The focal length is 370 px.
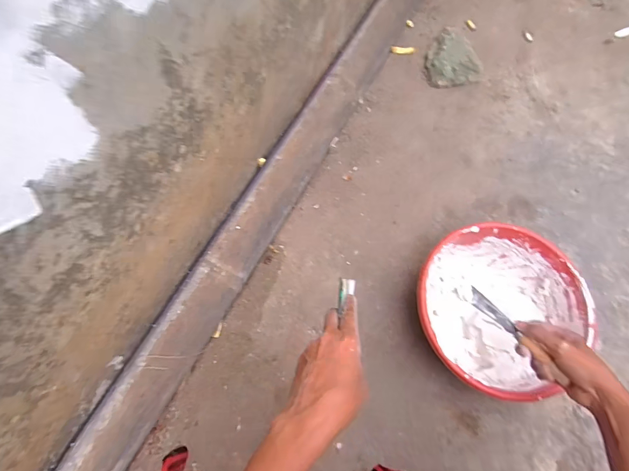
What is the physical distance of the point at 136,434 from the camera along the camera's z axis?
56.2 centimetres

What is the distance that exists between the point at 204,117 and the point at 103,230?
168mm

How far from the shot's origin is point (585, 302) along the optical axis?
1.919 ft

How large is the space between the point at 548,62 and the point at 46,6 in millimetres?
972

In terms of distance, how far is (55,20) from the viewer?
227 mm

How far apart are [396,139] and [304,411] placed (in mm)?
594

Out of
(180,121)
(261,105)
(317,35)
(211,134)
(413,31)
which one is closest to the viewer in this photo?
(180,121)

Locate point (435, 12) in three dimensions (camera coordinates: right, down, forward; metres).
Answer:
(0.295, -0.546, 0.877)

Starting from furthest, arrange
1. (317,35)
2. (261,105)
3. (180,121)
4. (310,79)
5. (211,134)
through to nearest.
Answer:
(310,79) > (317,35) > (261,105) > (211,134) > (180,121)

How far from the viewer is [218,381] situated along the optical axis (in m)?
0.644

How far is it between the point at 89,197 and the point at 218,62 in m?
0.198

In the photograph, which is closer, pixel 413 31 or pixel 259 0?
pixel 259 0

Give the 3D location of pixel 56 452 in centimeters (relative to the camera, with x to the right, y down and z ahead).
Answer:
(-35.2, 29.5, 53.0)

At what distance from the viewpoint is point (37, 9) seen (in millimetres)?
215

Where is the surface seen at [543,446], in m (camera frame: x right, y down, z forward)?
(0.363, 0.332, 0.617)

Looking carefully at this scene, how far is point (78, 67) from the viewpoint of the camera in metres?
0.258

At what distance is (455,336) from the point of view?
64.7 cm

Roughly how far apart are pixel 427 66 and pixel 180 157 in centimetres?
62.3

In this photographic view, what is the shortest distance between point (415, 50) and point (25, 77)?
2.648 ft

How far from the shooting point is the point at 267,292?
26.76 inches

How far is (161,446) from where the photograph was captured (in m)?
0.614

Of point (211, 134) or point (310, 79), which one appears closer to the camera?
point (211, 134)

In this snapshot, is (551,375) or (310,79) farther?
(310,79)
